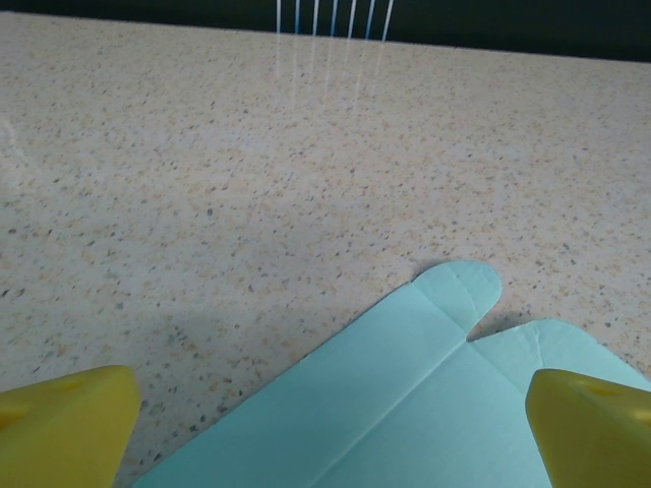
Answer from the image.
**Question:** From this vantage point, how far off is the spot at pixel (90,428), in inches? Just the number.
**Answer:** 3.0

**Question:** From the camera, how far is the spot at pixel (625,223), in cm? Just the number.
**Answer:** 25.7

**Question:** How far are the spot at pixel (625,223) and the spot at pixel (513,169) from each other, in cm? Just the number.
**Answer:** 7.8

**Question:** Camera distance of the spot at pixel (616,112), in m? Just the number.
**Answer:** 0.354

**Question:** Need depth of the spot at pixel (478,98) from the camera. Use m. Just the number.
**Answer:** 0.344

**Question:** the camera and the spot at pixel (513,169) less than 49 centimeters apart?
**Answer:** Yes

